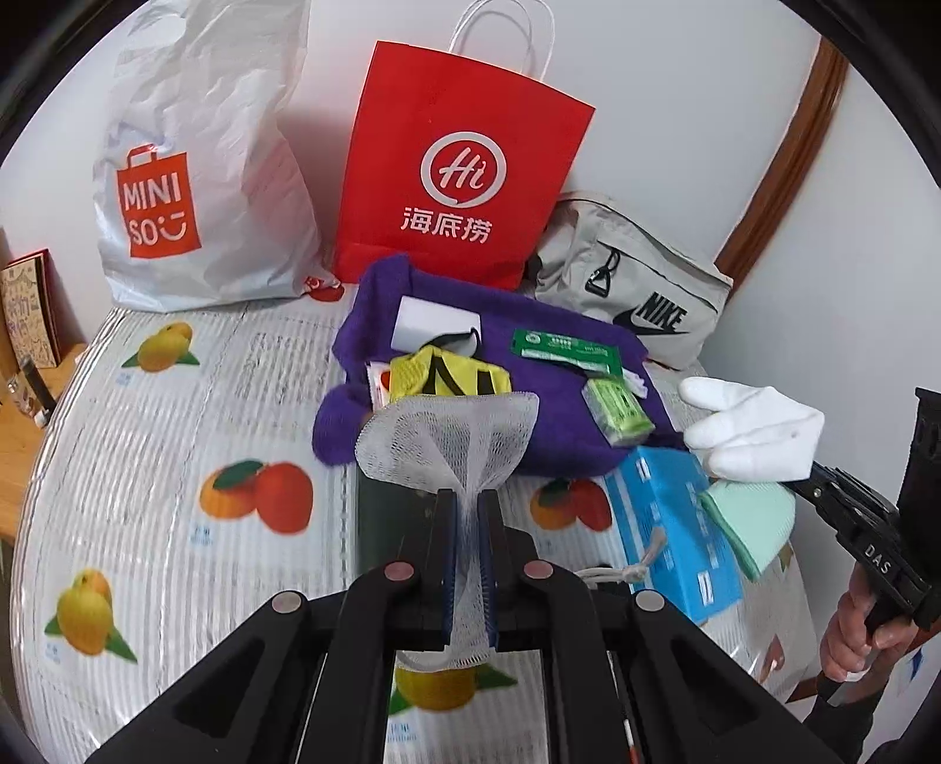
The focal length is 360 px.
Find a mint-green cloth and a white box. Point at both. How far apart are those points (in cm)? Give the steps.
Mint-green cloth: at (747, 523), depth ~ 16.1 cm
White box: at (436, 324), depth ~ 32.3 cm
Offset in the image plane ~ 24.6 cm
Depth offset = 32.3 - 16.1 = 16.2 cm
Straight-line distance = sqrt(offset in the image plane**2 + depth offset**2) = sqrt(24.6**2 + 16.2**2) = 29.5 cm
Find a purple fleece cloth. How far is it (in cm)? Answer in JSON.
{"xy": [569, 416], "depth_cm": 34.6}
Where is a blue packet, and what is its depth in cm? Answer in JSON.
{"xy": [670, 526], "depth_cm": 23.2}
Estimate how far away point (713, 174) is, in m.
0.426
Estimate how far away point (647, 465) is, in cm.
26.4
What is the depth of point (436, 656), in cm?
8.7
